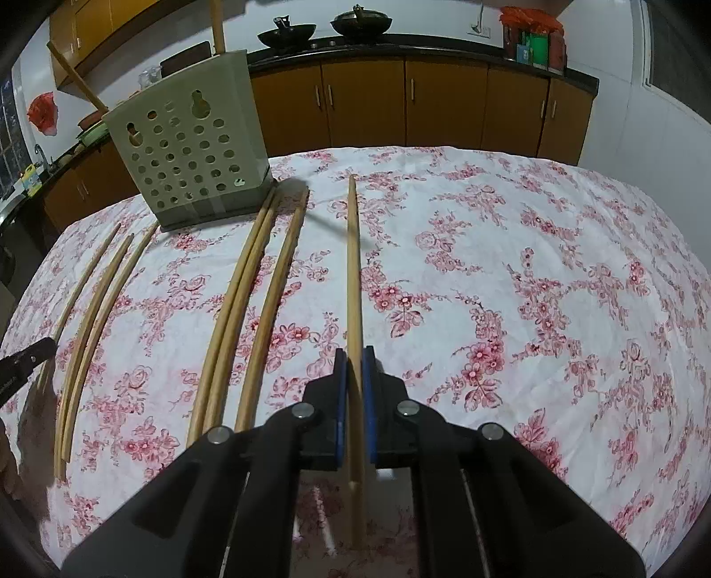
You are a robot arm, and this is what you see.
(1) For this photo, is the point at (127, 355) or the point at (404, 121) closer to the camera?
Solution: the point at (127, 355)
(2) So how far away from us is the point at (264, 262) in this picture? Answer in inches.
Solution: 7.4 inches
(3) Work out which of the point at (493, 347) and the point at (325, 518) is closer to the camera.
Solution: the point at (325, 518)
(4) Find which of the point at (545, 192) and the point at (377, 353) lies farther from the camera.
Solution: the point at (545, 192)
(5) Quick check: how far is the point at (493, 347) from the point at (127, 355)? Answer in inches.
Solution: 9.4 inches
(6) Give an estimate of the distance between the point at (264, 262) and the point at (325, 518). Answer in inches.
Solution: 6.4 inches
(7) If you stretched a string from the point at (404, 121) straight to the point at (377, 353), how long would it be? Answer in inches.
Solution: 53.4 inches
